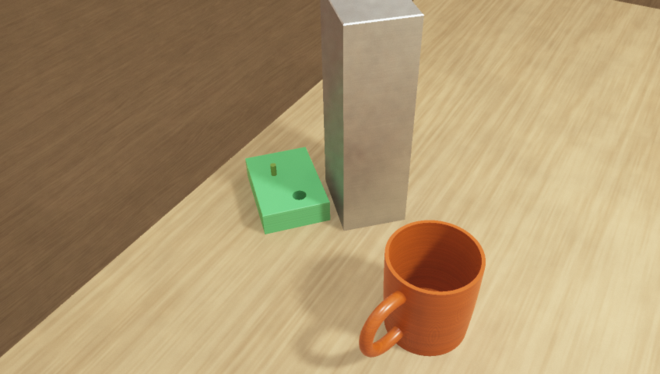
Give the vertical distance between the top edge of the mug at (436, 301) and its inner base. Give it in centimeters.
7.5 centimeters
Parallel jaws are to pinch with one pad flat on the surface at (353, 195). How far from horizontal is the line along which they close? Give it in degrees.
0 deg
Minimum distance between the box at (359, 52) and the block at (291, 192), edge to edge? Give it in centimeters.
0.9 centimeters
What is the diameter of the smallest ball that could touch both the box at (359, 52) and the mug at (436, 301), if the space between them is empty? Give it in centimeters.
7.7 centimeters
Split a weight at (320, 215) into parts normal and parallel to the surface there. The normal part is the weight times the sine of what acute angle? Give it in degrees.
0 deg
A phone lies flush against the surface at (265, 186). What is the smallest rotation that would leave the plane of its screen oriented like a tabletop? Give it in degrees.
0 deg
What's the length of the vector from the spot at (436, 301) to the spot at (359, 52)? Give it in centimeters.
18.7 centimeters
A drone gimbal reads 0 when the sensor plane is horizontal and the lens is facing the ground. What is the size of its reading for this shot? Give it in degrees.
49 deg
